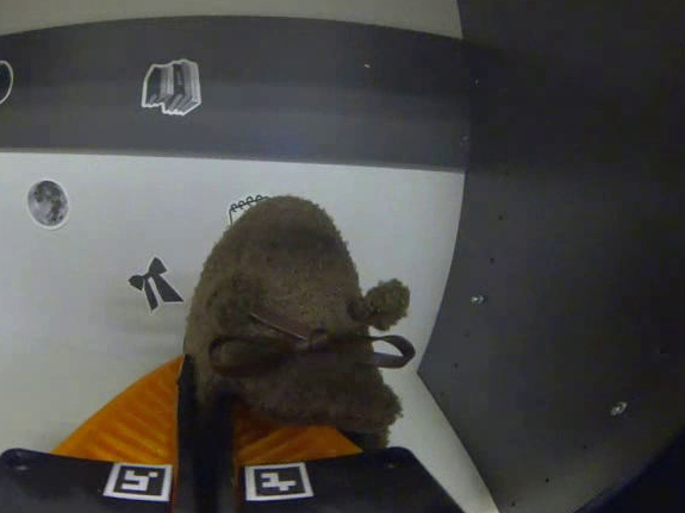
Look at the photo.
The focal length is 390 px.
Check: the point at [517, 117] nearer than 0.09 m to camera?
no
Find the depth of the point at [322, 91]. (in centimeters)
25 cm
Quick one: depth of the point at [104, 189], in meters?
0.24 m
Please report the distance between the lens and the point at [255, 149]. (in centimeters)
26 cm
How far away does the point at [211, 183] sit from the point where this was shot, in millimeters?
257 mm
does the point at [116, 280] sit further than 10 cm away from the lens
yes
